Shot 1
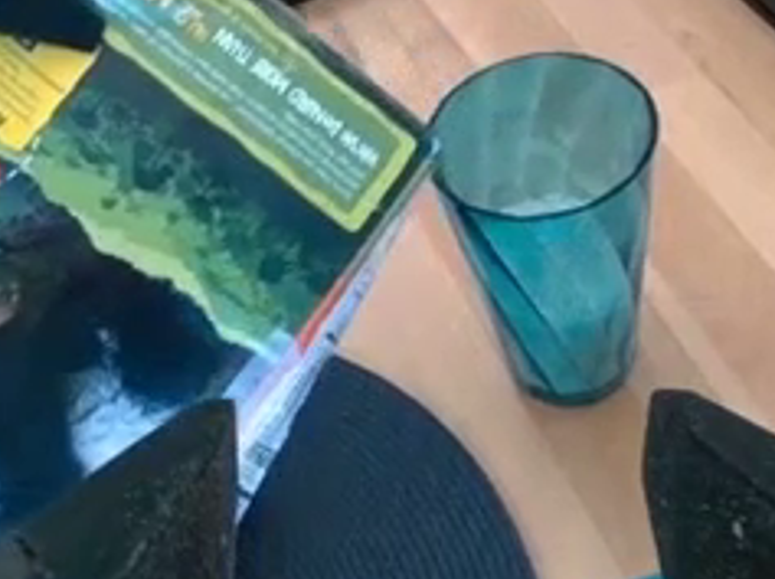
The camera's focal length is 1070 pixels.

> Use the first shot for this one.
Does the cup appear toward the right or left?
right
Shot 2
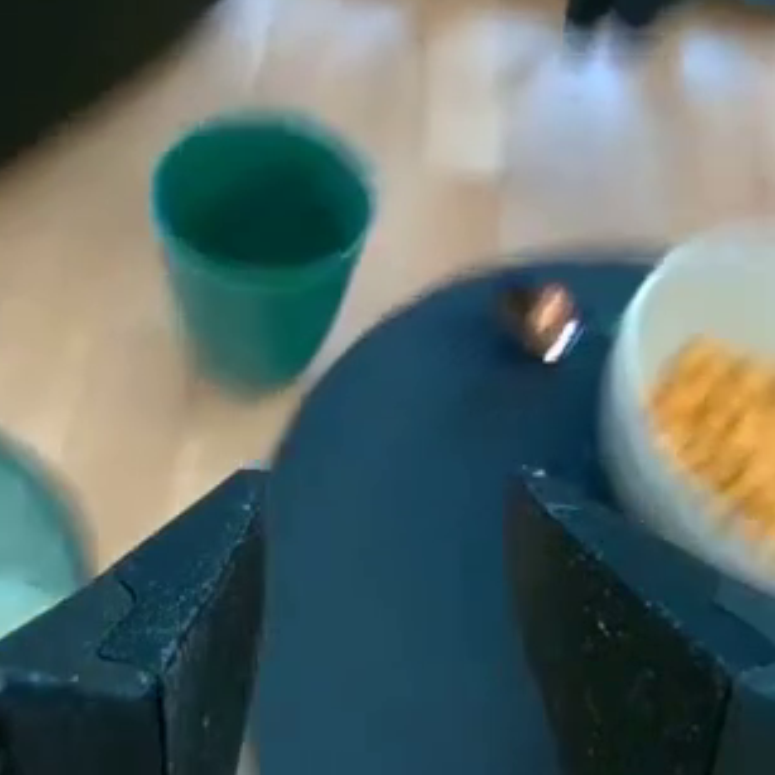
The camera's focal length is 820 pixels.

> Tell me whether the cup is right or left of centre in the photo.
left
